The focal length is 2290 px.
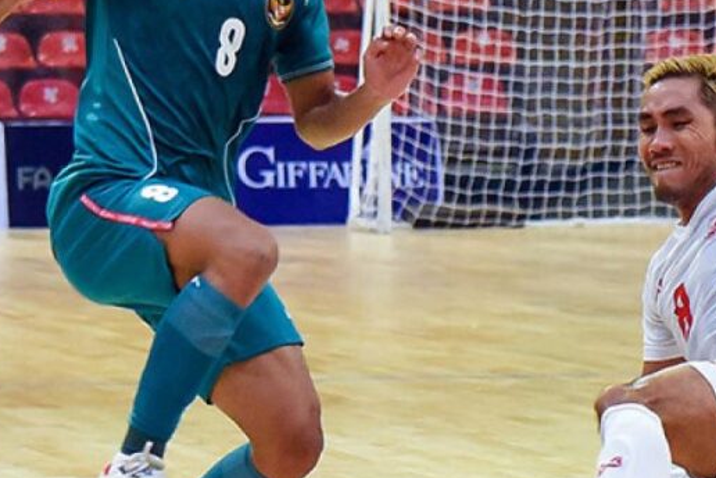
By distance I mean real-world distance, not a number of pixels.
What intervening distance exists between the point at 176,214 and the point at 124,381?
4852 millimetres

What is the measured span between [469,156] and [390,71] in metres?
13.5

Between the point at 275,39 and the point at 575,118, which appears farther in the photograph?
the point at 575,118

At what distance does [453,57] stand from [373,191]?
140cm

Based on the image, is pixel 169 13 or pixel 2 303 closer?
pixel 169 13

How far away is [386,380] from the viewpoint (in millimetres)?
9226

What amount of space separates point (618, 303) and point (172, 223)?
25.9 ft

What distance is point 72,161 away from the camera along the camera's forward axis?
4.86 meters

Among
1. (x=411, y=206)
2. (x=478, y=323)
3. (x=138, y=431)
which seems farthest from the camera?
(x=411, y=206)

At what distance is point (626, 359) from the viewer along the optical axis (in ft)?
32.2

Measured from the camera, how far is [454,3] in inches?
716

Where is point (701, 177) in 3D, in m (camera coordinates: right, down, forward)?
(0.71, -0.13, 4.71)

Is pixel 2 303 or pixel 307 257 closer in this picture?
pixel 2 303

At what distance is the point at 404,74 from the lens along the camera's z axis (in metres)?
4.97

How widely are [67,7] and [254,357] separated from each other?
15.2 meters

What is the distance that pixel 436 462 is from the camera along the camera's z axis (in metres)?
7.14

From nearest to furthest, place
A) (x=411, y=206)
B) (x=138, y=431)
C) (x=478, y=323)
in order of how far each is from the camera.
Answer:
(x=138, y=431)
(x=478, y=323)
(x=411, y=206)

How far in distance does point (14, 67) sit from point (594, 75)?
4.69 m

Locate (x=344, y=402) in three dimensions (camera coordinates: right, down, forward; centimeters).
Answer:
(-5, 61, 858)

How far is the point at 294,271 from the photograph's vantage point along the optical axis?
46.3 feet

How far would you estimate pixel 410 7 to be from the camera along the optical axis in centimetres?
1816

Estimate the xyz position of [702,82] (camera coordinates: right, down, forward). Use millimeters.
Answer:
(699, -316, 4627)

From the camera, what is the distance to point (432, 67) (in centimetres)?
1854
